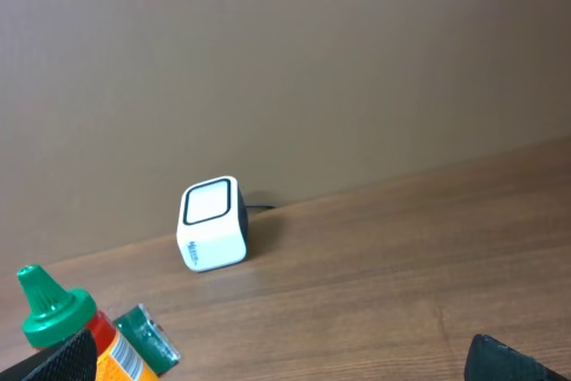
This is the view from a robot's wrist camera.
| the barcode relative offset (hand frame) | left 10.3 cm, down 11.9 cm and forward 11.5 cm |
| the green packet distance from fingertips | 39.6 cm |
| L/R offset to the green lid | left 12.6 cm |
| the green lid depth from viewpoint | 21.8 cm |
